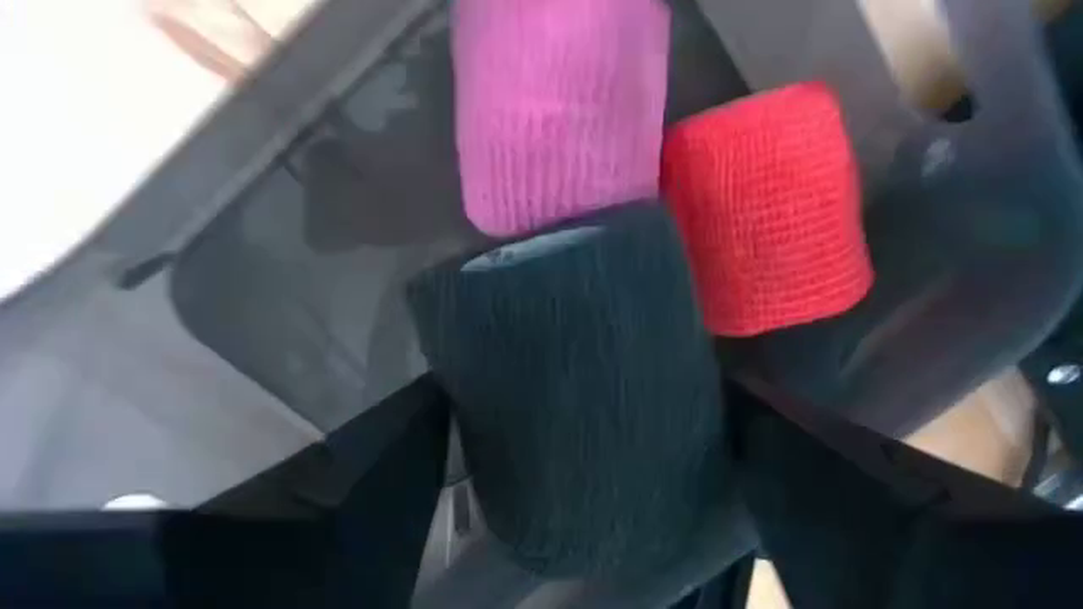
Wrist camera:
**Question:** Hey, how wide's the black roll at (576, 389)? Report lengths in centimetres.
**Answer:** 4.5 centimetres.

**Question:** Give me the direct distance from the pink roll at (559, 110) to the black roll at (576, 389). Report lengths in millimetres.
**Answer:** 48 millimetres.

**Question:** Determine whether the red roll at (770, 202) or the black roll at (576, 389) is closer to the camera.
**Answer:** The black roll.

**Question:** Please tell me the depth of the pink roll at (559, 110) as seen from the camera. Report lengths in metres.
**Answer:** 0.096 metres.

